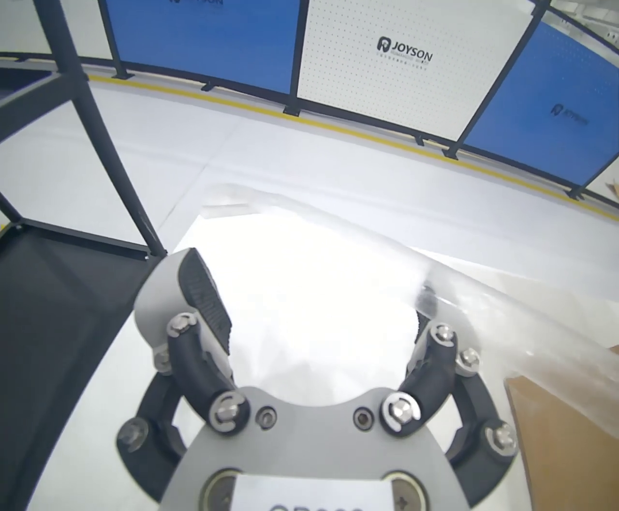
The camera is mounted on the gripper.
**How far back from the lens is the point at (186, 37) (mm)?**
I'd say 1578 mm.

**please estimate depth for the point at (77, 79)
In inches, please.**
Close to 9.3 in.

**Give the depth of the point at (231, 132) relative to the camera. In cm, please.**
It's 160.9 cm away.

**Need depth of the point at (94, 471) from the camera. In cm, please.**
Close to 13.9 cm.

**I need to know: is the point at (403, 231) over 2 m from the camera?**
no

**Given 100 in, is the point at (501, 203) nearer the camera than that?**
yes

